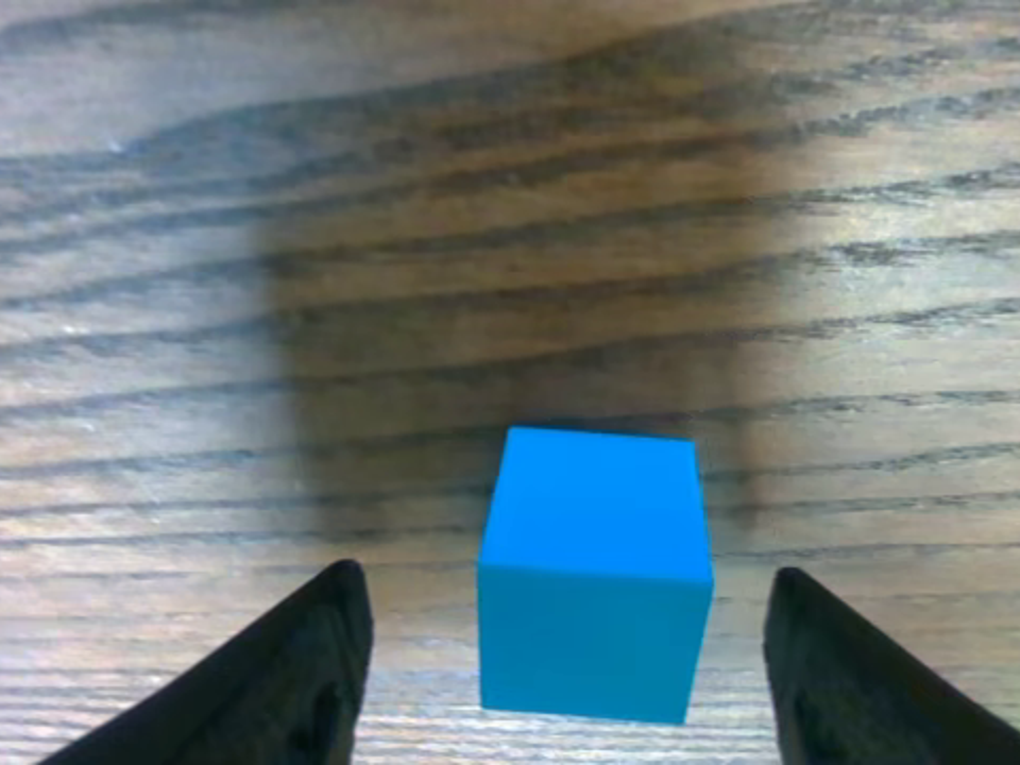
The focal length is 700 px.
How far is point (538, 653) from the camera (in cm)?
7.8
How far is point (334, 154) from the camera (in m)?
0.079
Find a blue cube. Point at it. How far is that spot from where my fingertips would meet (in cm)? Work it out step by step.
Where the fingertips would meet: pixel (566, 603), depth ≈ 9.9 cm
Blue cube: pixel (593, 562), depth ≈ 7.4 cm
Forward = object depth − fingertip depth = 7.4 − 9.9 = -2.5 cm
Right of the fingertips ≈ 0.3 cm
Down from the fingertips ≈ -1.2 cm
Distance = √(forward² + right² + down²) = √((-2.5)² + 0.3² + (-1.2)²) = 2.8 cm
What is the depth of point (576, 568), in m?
0.073
